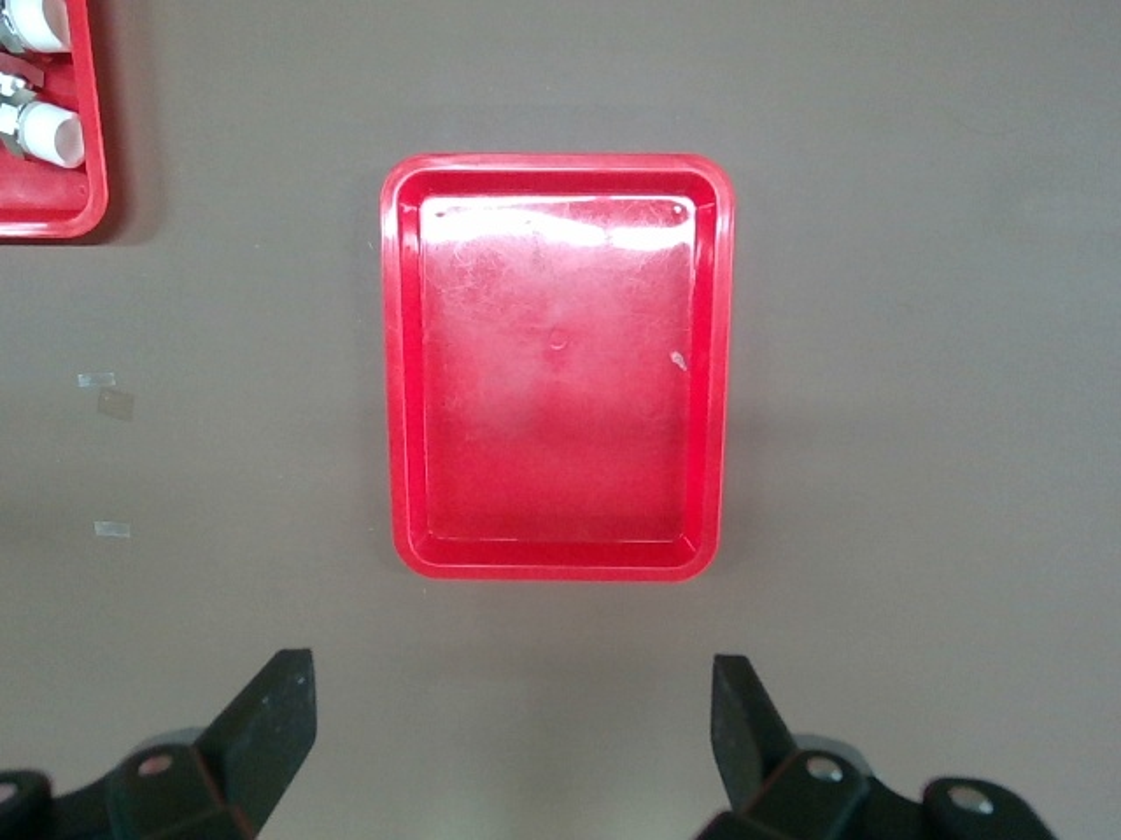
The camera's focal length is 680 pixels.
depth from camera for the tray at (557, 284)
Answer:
0.539 meters
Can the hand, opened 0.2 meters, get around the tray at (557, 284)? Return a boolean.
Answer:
False
